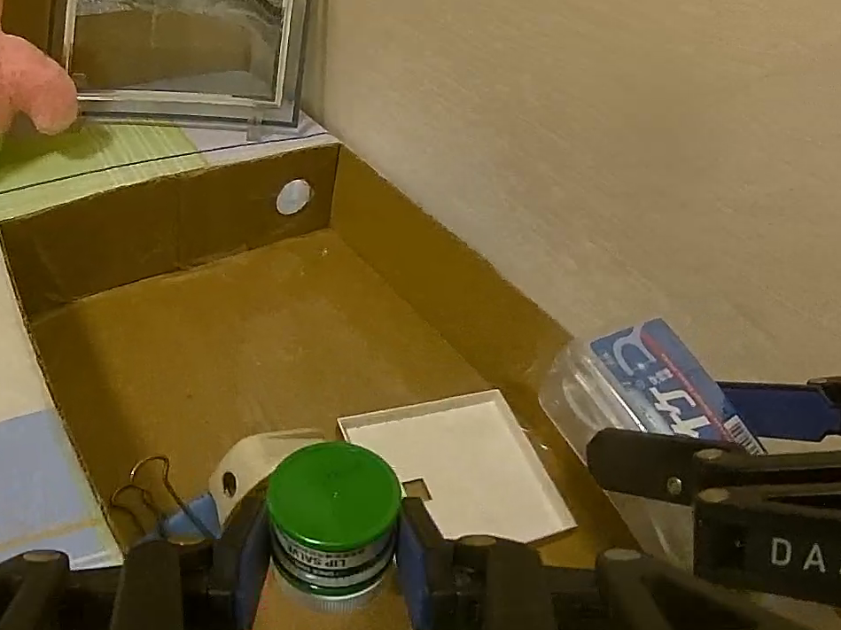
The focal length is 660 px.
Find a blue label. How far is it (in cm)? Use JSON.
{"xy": [656, 373], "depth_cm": 19.5}
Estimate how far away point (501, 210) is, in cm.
41.7
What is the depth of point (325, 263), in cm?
40.6
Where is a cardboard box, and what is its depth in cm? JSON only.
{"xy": [188, 317], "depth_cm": 35.6}
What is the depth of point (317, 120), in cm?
56.4
